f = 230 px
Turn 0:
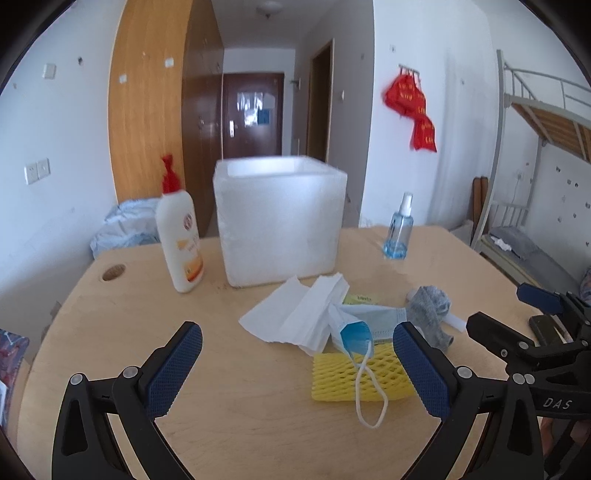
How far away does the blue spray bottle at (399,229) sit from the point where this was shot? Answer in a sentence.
From the lens, the blue spray bottle at (399,229) is about 38.9 cm away.
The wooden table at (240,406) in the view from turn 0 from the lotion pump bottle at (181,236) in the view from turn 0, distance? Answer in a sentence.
The vector from the wooden table at (240,406) in the view from turn 0 to the lotion pump bottle at (181,236) in the view from turn 0 has a length of 21.8 cm.
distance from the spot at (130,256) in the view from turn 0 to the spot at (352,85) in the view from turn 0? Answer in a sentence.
The real-world distance between the spot at (130,256) in the view from turn 0 and the spot at (352,85) in the view from turn 0 is approximately 189.1 cm.
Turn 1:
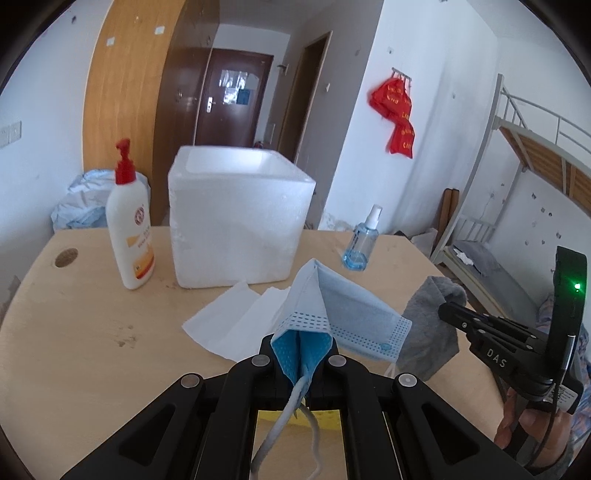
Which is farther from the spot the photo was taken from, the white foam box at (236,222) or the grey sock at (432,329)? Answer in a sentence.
Depth comparison of the white foam box at (236,222) and the grey sock at (432,329): the farther is the white foam box.
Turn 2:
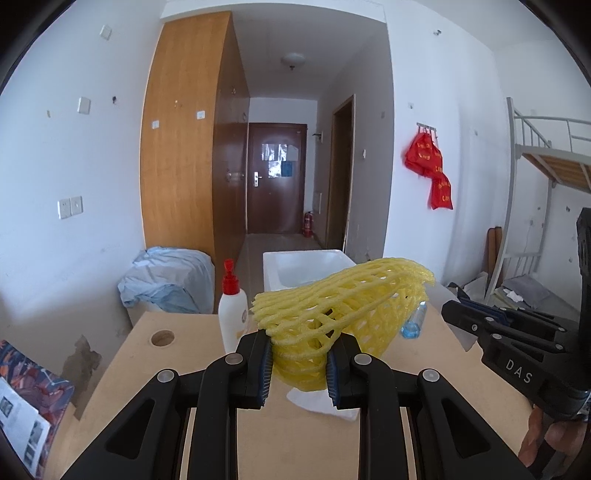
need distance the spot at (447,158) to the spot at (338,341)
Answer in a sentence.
Measured in 3D, the distance from the spot at (447,158) to the spot at (338,341) is 201.2 cm.
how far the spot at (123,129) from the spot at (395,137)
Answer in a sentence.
In the real scene, the spot at (123,129) and the spot at (395,137) are separated by 187.0 cm, point to point.
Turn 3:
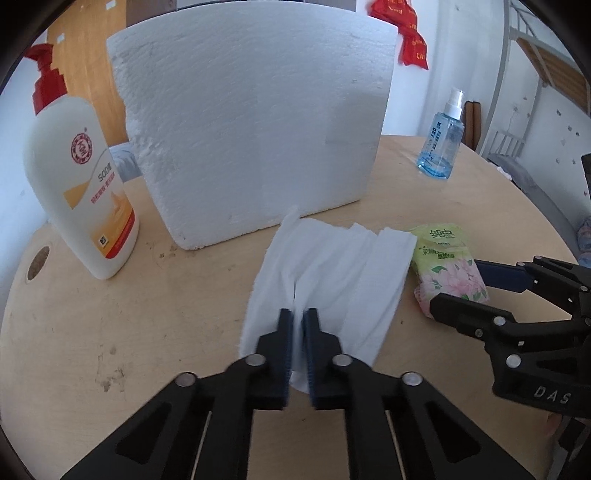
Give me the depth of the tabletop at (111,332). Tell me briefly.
The scene depth at the tabletop at (111,332) is 11.4 cm.
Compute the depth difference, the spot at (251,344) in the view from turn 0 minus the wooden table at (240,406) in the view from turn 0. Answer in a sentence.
With the wooden table at (240,406) in the view from turn 0 set to zero depth, the spot at (251,344) in the view from turn 0 sits at 6.7 cm.
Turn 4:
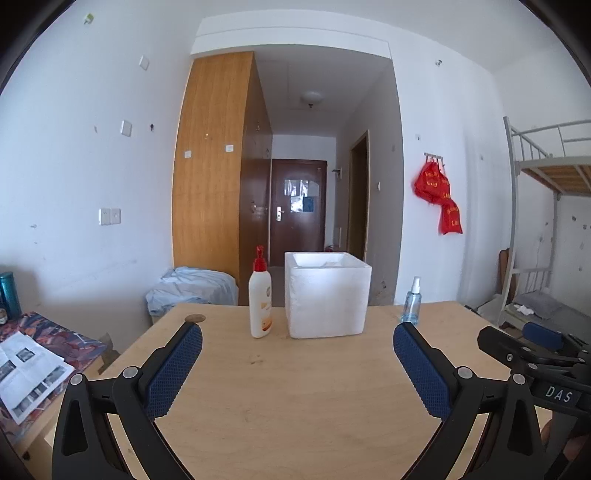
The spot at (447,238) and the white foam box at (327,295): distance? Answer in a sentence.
The actual distance between the spot at (447,238) and the white foam box at (327,295) is close to 173.0 cm.
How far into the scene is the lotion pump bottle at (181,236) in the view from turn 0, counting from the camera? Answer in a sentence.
Seen from the camera, the lotion pump bottle at (181,236) in the view from turn 0 lies at a depth of 27.4 cm.
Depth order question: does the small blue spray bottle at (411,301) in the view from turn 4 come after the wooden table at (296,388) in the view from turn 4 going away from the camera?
yes
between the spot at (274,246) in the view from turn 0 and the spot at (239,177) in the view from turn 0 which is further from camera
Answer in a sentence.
In terms of distance to the camera, between the spot at (274,246) in the view from turn 0 and the spot at (239,177) in the view from turn 0 the larger belongs to the spot at (274,246) in the view from turn 0.
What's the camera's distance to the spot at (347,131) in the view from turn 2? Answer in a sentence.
The z-distance from the camera to the spot at (347,131) in the view from turn 2 is 256.3 cm.
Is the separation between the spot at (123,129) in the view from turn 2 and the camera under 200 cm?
yes
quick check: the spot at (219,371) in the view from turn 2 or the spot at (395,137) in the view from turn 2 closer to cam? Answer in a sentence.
The nearer to the camera, of the spot at (219,371) in the view from turn 2 and the spot at (395,137) in the view from turn 2, is the spot at (219,371) in the view from turn 2.
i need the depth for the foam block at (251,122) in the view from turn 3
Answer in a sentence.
In camera coordinates, the foam block at (251,122) in the view from turn 3 has a depth of 10.6 cm.
